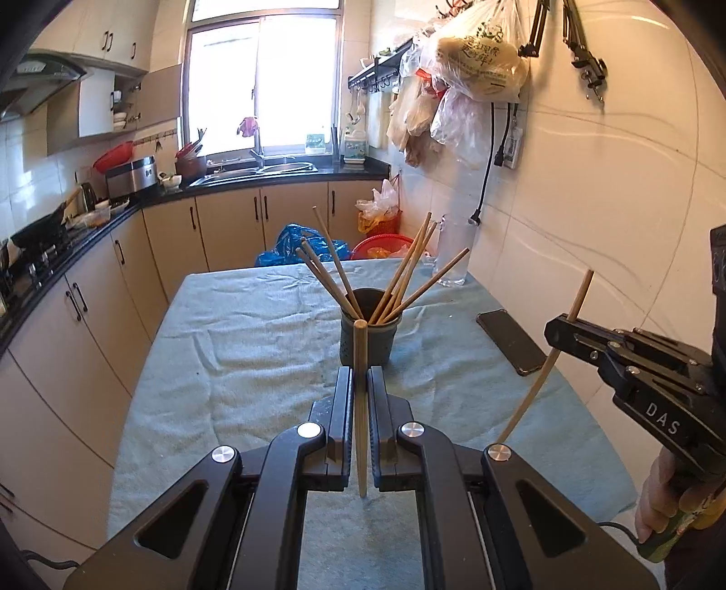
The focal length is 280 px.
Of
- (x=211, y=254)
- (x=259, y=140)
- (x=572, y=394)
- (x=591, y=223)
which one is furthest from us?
(x=259, y=140)

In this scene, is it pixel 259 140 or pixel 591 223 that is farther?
pixel 259 140

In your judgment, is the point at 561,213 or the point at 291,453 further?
the point at 561,213

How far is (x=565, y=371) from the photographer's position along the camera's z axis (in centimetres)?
51.5

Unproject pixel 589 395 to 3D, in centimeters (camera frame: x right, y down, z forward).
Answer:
(50.5, 20.4, 43.8)

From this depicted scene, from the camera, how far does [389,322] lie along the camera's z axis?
0.345 meters

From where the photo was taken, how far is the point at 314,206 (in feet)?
4.683

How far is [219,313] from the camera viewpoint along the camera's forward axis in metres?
0.487

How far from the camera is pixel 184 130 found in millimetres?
1413

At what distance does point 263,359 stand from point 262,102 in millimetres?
1926

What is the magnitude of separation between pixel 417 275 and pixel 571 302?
0.372 m

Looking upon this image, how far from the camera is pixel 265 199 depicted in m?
1.348

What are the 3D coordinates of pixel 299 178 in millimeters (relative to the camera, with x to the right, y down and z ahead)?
(-322, -652, 1337)

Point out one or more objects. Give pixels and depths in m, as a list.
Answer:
- cloth (254, 345): 0.426 m

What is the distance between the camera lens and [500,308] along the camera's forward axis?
1.818ft

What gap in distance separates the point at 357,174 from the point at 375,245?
1.854 ft

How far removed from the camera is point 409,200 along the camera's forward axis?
4.080 ft

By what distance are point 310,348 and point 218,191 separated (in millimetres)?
1241
